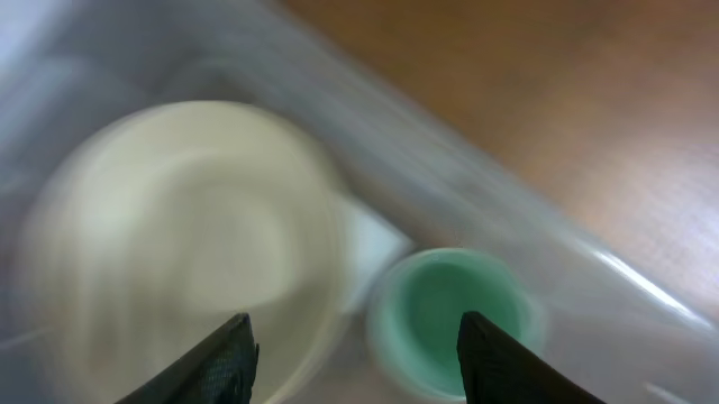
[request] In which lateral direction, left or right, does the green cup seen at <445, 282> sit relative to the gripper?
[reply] Right.
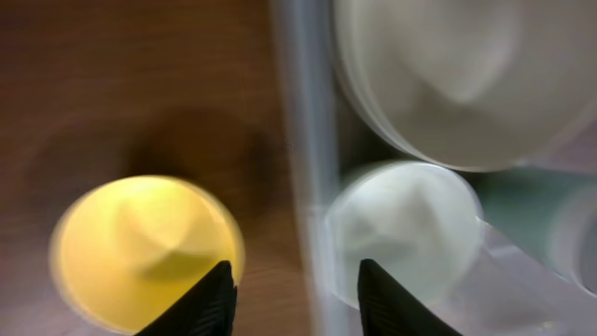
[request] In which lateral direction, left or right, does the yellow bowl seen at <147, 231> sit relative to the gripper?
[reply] Left.
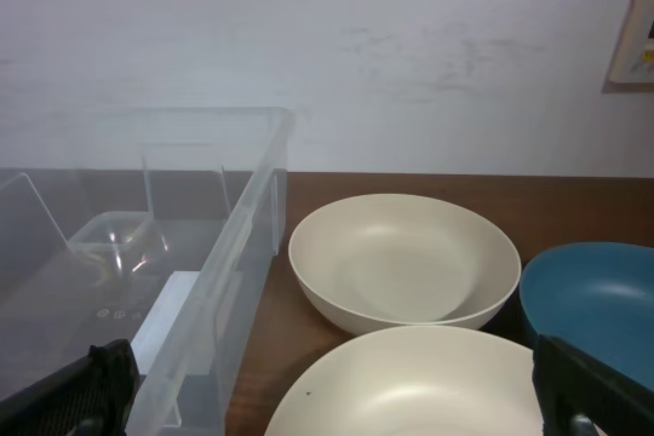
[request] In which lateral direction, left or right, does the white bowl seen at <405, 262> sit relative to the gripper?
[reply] Right.
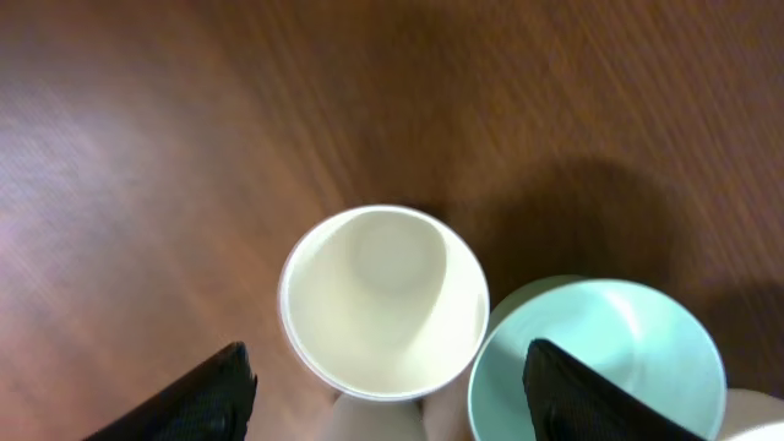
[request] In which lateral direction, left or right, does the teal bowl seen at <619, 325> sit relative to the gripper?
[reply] Right.
